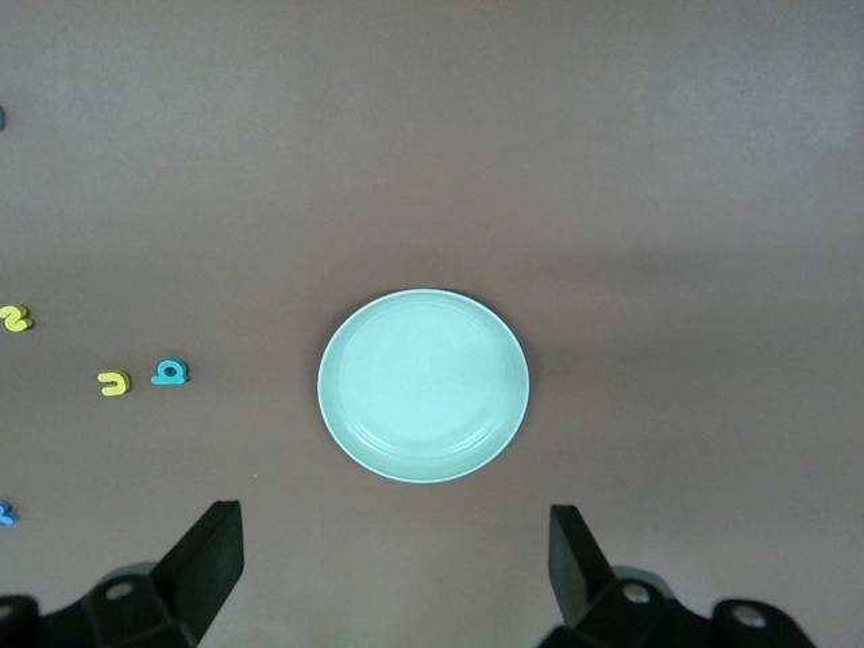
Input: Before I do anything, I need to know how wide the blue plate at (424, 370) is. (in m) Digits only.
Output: 0.198
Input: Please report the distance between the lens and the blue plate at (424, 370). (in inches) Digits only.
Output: 20.0
